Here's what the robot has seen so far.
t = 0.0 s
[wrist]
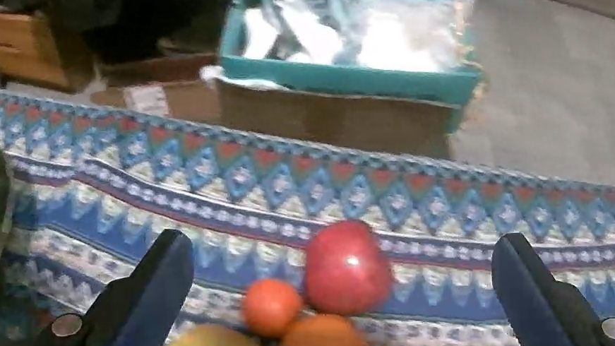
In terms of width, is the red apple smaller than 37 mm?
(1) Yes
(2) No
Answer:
2
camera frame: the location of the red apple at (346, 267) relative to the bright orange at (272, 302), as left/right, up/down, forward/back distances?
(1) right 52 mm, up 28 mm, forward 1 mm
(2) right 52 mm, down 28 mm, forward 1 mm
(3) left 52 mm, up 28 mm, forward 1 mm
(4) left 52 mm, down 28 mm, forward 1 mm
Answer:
1
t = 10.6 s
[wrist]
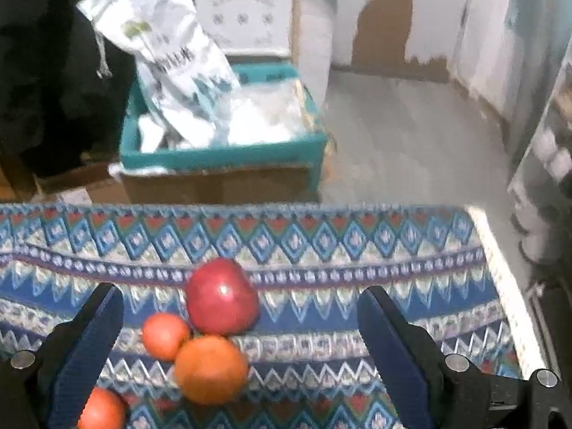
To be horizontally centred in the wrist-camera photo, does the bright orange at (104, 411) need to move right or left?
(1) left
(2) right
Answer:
2
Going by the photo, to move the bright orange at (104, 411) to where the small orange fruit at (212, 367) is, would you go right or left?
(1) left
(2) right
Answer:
2
